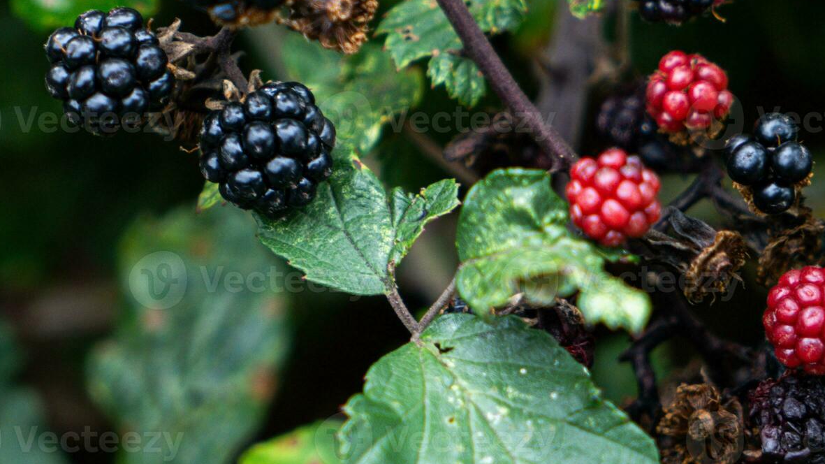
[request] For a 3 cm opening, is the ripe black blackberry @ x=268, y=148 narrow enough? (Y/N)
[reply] Y.
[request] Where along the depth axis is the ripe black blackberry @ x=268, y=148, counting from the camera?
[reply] Somewhere near 0.148 m.
